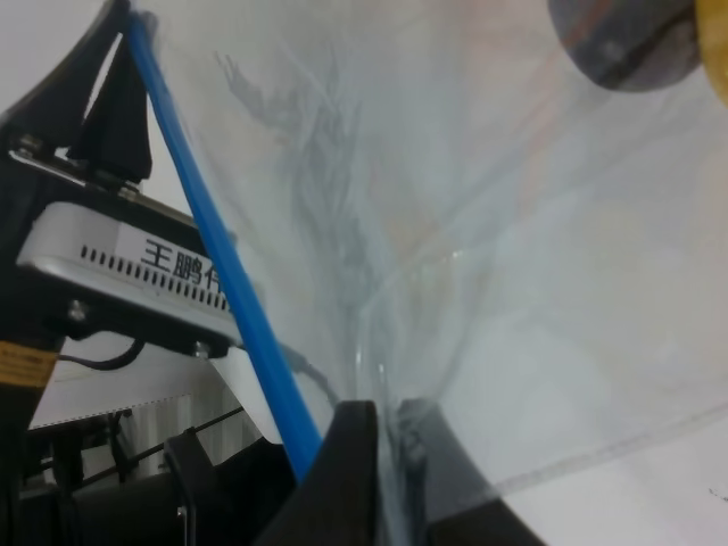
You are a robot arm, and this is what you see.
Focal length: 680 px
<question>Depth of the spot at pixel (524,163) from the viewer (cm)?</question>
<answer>27.5</answer>
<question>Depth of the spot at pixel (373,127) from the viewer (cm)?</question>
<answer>34.6</answer>
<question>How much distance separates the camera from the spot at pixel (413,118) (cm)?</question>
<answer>32.9</answer>
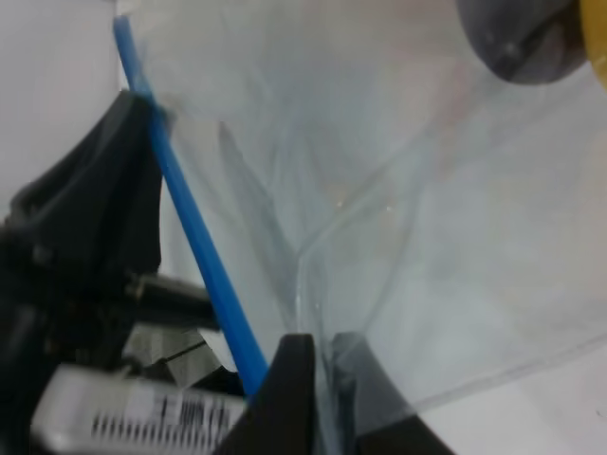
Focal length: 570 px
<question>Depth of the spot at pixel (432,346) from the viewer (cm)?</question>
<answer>26.4</answer>
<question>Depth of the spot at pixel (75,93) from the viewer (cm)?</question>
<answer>87.2</answer>
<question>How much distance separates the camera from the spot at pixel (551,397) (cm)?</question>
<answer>24.3</answer>
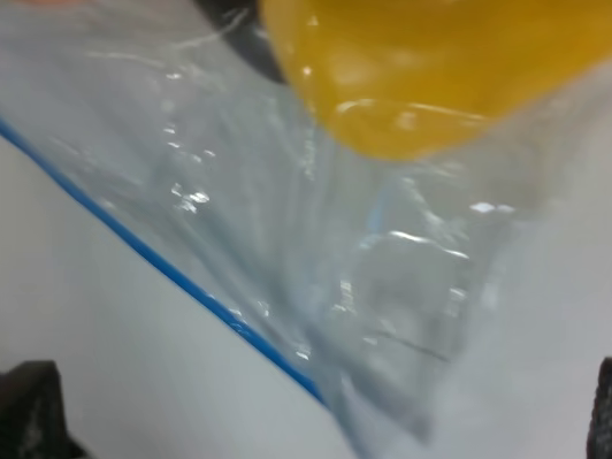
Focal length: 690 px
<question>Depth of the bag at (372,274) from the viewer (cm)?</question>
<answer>27.2</answer>
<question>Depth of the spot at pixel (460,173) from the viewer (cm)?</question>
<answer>23.7</answer>
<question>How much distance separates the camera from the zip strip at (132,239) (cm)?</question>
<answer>38.1</answer>
